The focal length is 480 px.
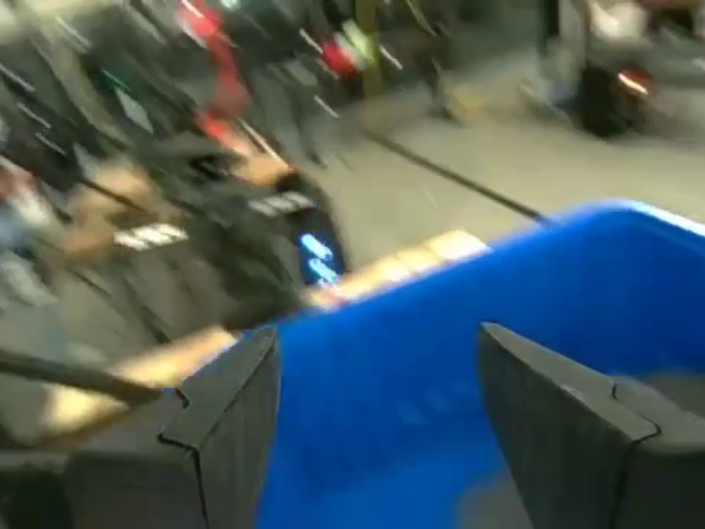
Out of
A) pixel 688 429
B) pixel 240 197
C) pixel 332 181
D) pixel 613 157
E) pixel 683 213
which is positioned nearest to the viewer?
pixel 688 429

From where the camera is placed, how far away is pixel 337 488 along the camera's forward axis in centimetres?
50.4

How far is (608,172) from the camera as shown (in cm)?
278.1

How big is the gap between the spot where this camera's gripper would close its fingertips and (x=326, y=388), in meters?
0.360

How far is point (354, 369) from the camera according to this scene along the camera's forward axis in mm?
455

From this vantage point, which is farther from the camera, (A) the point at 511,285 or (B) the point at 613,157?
(B) the point at 613,157

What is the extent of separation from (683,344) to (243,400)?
0.486 metres

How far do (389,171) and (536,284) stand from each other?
10.816 ft

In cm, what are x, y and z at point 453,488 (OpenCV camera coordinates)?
(9.9, 22.2, 47.7)

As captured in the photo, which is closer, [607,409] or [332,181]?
[607,409]

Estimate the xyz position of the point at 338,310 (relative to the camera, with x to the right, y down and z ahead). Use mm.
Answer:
(-13, 41, 431)

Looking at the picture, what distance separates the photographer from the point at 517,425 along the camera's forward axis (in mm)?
89

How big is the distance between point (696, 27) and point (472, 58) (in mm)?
2218

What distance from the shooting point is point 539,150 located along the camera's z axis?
10.811 feet

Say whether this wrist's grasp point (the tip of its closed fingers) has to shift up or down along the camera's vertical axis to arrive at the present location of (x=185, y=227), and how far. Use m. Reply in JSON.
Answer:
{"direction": "up", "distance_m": 0.054}

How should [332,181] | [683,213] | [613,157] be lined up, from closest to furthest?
[683,213], [613,157], [332,181]

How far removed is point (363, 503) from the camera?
48.5 cm

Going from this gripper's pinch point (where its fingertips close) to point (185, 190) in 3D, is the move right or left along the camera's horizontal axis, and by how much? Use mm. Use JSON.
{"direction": "left", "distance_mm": 156}

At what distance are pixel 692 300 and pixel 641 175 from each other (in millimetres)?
2661

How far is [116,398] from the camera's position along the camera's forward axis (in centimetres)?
61.8

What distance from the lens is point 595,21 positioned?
3.431 meters

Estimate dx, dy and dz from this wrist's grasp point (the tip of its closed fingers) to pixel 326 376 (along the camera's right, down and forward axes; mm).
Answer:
(-33, 87, 339)

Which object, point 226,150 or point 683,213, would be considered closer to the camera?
point 226,150

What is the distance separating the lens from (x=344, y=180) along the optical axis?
3768 mm

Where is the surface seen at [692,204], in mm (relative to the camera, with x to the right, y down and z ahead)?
(1628, -286, 2309)

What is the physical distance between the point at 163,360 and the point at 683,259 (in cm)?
69.2

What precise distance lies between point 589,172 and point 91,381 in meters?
2.914
